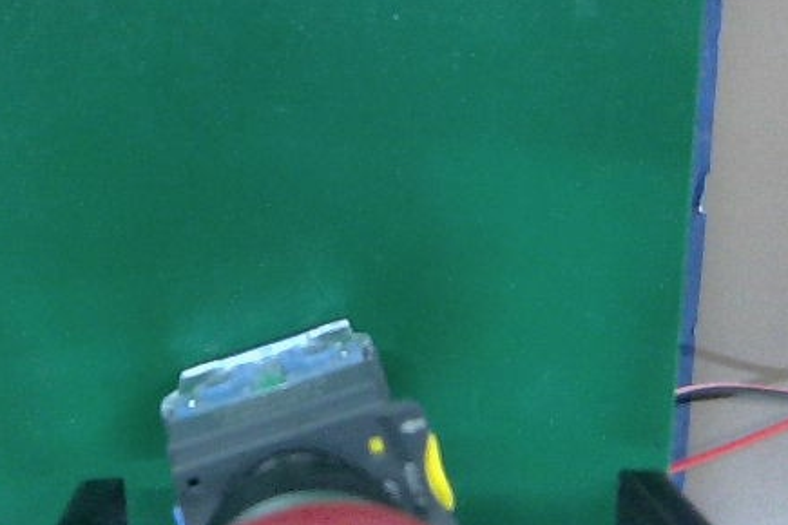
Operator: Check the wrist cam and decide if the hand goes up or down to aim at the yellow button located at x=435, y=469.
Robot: Up
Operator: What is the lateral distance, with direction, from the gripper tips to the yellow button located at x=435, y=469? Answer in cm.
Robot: Right by 1.1 cm
